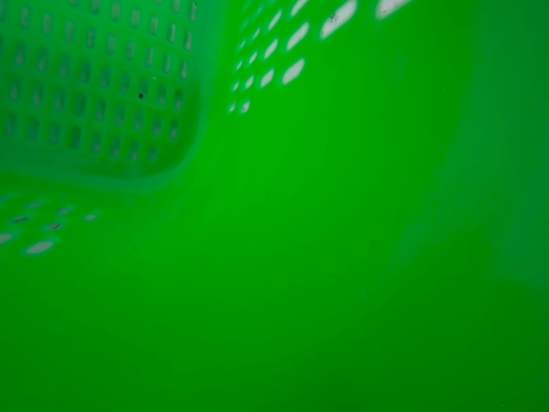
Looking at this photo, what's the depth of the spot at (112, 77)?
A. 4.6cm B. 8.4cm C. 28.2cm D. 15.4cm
B.
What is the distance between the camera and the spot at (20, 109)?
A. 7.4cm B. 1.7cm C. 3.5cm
A.
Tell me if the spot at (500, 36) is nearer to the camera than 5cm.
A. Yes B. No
A.
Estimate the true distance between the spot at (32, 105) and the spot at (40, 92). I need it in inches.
0.2in
